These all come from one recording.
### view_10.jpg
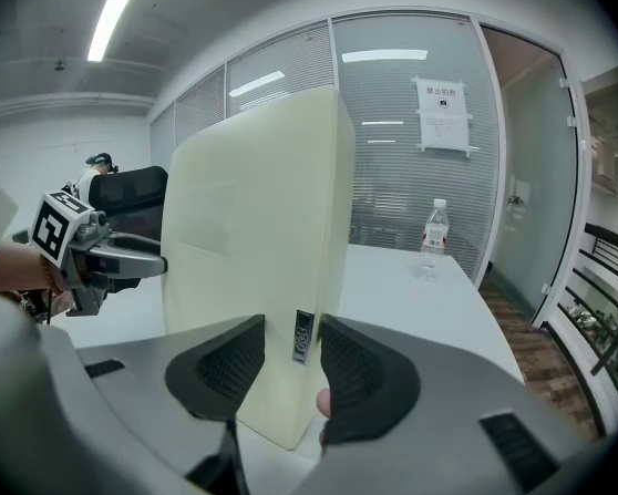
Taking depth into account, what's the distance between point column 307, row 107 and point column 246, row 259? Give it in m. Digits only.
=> 0.115
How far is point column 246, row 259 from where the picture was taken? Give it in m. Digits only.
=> 0.115
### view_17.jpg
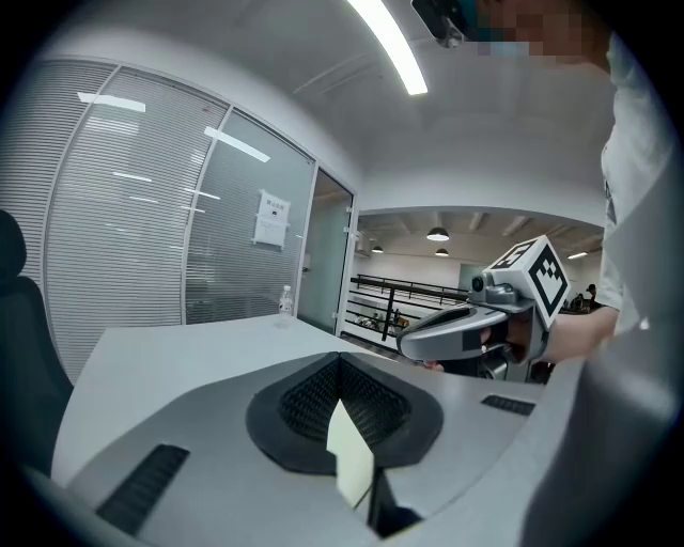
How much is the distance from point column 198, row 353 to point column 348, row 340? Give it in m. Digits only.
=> 2.226
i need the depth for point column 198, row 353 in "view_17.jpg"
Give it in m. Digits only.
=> 0.414
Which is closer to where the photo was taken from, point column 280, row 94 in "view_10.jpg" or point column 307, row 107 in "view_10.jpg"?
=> point column 307, row 107 in "view_10.jpg"
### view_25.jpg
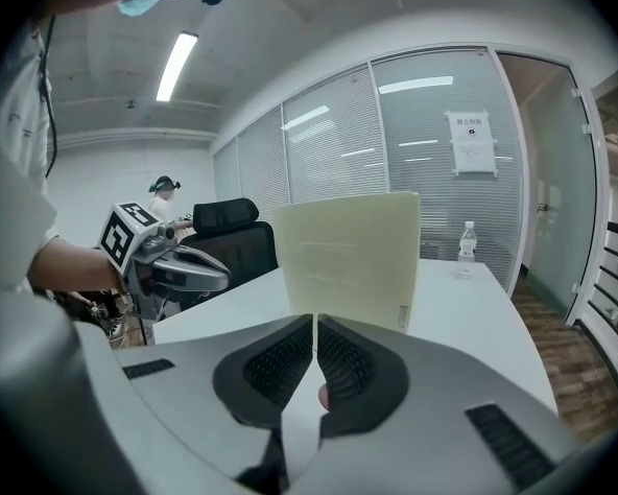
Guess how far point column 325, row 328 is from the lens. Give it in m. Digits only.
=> 0.095
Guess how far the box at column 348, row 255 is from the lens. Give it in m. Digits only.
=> 0.215
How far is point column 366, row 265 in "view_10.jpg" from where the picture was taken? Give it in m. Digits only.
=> 0.544
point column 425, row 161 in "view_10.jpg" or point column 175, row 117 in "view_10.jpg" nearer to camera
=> point column 425, row 161 in "view_10.jpg"
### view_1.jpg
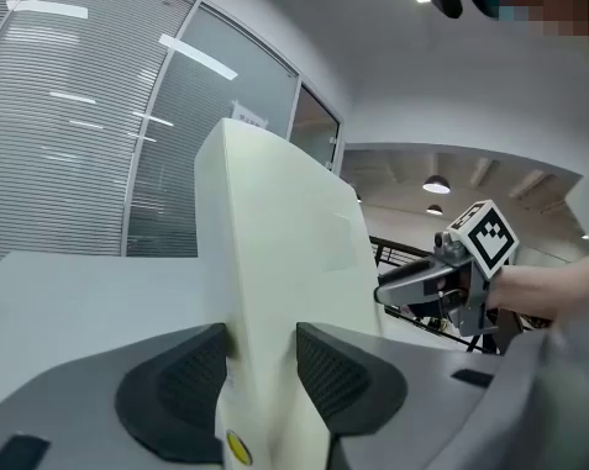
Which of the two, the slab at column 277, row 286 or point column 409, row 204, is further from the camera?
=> point column 409, row 204
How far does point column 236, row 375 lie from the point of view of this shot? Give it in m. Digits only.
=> 0.093
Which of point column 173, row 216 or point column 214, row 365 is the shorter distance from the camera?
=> point column 214, row 365
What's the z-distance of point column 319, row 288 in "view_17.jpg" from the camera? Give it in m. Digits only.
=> 2.291
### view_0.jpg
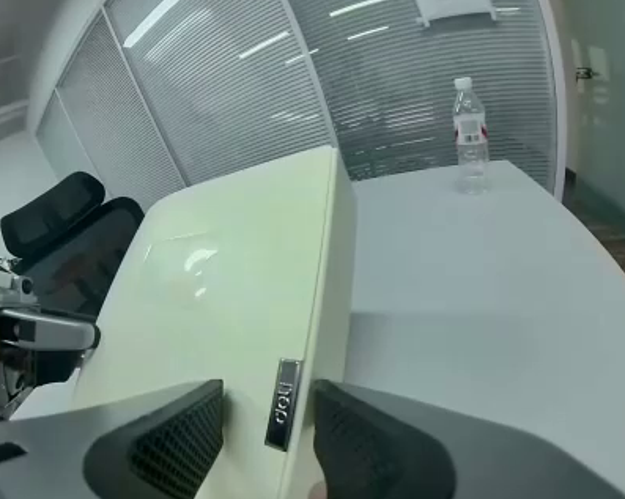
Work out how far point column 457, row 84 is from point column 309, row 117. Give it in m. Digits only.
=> 0.867
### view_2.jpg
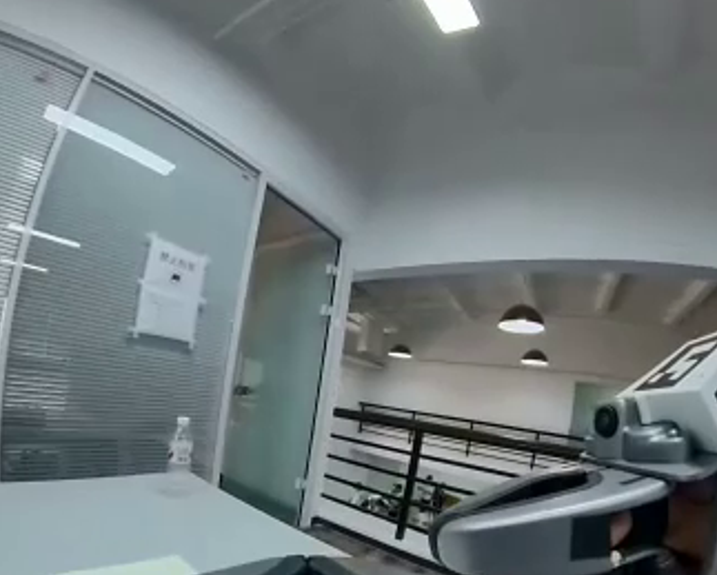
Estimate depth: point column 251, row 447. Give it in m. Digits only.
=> 1.955
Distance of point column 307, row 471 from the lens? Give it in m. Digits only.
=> 2.202
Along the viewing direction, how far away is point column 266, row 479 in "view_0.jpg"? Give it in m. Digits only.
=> 0.086
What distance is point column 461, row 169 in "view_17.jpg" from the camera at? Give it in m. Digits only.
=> 1.683
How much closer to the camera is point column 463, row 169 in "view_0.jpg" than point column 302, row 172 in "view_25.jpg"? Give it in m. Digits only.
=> 1.140
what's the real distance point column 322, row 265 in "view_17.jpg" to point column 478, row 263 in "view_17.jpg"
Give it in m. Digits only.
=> 4.677
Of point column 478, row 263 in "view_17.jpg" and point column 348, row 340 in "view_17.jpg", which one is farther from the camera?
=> point column 478, row 263 in "view_17.jpg"
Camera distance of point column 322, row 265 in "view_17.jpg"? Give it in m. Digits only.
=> 2.254
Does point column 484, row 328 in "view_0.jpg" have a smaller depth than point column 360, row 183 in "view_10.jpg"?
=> Yes.
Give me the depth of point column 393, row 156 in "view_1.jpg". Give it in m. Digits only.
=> 3.278
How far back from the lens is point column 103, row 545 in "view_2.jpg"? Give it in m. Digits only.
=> 0.369
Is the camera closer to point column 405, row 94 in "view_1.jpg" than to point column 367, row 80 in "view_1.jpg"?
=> Yes.
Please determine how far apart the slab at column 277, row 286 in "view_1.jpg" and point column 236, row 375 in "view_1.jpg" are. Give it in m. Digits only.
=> 0.061
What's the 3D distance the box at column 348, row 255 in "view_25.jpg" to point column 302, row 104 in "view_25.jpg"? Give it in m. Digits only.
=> 1.939
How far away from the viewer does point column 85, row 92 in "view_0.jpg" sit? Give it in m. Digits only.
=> 1.241
